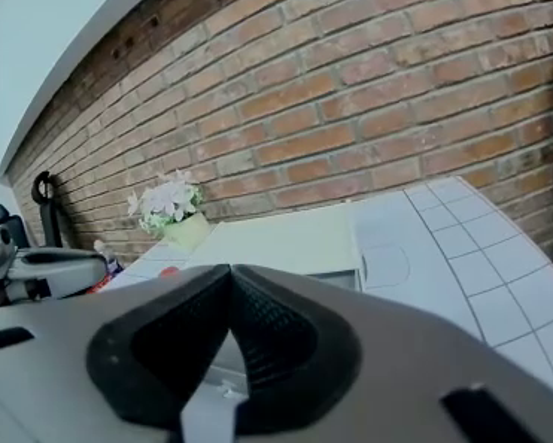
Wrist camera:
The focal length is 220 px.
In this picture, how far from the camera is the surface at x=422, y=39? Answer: Roughly 33.0 cm.
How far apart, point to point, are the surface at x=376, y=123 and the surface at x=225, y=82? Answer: Around 35.9 cm.
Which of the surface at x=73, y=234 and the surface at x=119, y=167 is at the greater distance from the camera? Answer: The surface at x=73, y=234 lies farther out.
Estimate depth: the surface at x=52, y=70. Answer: That's 40.8 cm.
